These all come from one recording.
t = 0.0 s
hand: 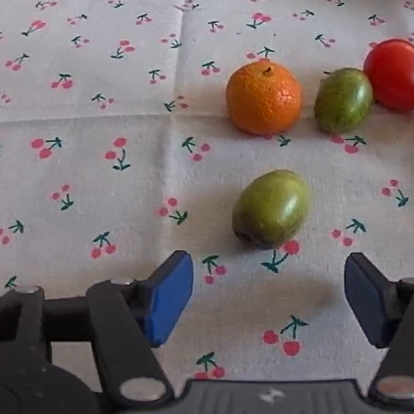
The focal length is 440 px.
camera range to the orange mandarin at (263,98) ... 20cm.
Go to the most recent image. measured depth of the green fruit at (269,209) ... 17cm.
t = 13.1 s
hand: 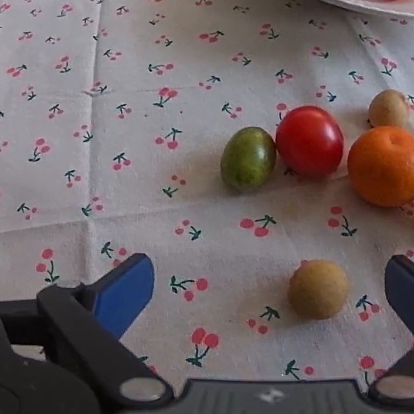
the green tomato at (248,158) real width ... 3cm.
